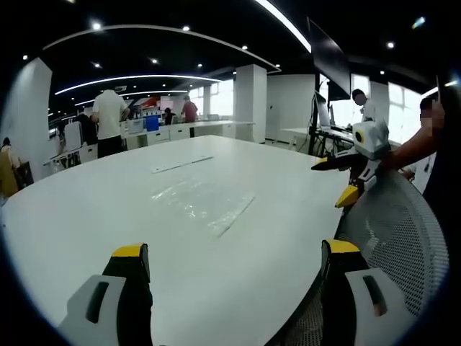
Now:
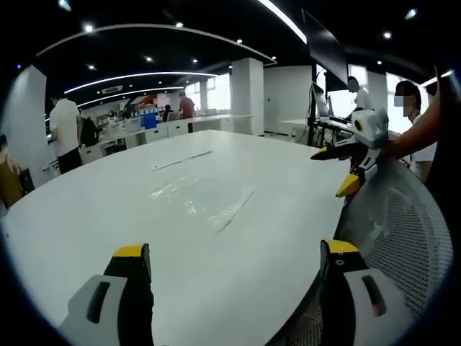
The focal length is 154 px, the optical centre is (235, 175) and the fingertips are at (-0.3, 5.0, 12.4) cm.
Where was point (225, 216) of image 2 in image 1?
[224, 222]
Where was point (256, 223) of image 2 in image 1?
[255, 229]
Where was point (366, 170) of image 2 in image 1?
[366, 181]
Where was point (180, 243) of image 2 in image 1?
[179, 245]
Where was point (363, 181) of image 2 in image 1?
[362, 191]
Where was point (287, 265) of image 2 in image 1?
[285, 271]
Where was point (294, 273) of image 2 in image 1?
[291, 278]
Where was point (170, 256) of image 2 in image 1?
[169, 257]
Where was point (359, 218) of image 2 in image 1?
[356, 228]
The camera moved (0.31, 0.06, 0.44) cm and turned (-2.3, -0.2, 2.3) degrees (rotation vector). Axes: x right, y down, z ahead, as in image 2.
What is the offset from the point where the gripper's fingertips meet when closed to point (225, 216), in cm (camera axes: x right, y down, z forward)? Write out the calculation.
In image 1: (224, 222)
Lens distortion: small
Corrected for the turn = (224, 222) rotated by (2.3, 0.2, -2.3) degrees = (226, 216)
Parallax in x = 226 - 225 = 1 px, too small to triangulate
Depth by eye ≈ 30.2 cm
Right of the camera ≈ -2.1 cm
Down from the camera ≈ 8.3 cm
Offset = (right, down, depth) - fingertips = (-2.1, 8.3, 30.2) - (-0.3, 5.0, 12.4) = (-1.8, 3.3, 17.8) cm
Between the fingers? no
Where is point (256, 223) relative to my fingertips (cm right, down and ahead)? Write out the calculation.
In image 1: (255, 229)
Lens distortion: small
Corrected for the turn = (255, 229) rotated by (2.3, 0.2, -2.3) degrees = (257, 221)
Parallax in y = 221 - 223 = -2 px, too small to triangulate
Depth by eye ≈ 28.0 cm
Right of the camera ≈ 3.9 cm
Down from the camera ≈ 9.1 cm
Offset = (right, down, depth) - fingertips = (3.9, 9.1, 28.0) - (-0.3, 5.0, 12.4) = (4.2, 4.1, 15.6) cm
Between the fingers? no
